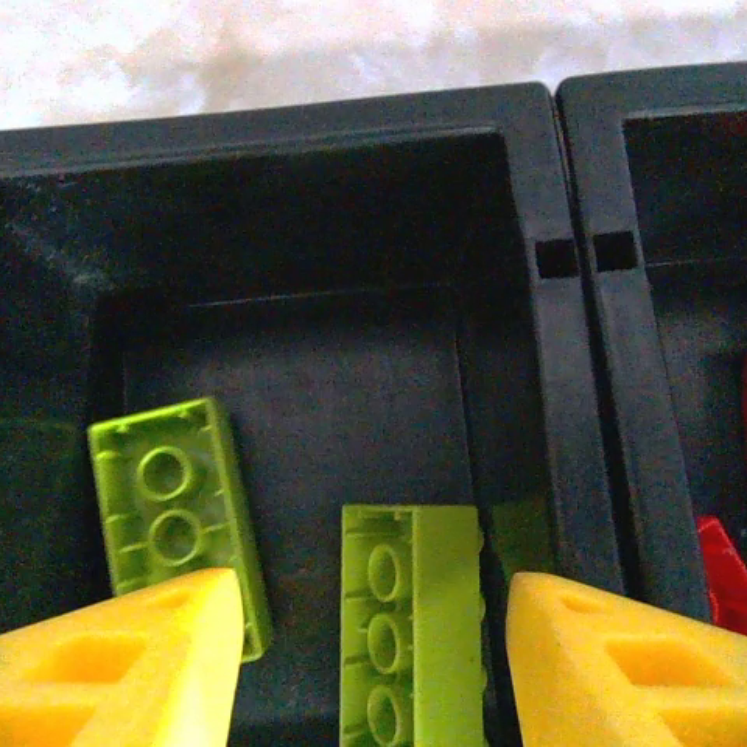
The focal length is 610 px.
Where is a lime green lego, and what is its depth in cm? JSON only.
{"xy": [170, 494], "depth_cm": 15.0}
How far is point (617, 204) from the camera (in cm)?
10.4
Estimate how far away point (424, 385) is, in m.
0.176
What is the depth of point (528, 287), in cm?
10.4
